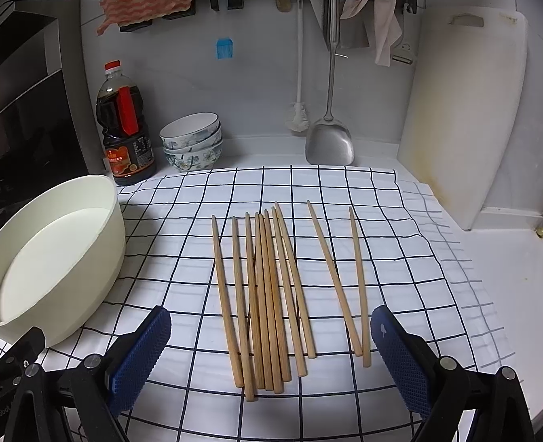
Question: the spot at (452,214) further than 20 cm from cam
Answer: Yes.

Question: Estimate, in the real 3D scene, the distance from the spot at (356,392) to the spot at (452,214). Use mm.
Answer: 355 mm.

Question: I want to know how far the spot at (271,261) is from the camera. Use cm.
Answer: 28.0 cm.

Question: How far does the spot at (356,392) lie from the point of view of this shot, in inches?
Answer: 6.3 in.

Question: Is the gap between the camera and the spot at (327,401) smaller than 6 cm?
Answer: No.

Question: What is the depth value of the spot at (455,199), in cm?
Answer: 34.8 cm.

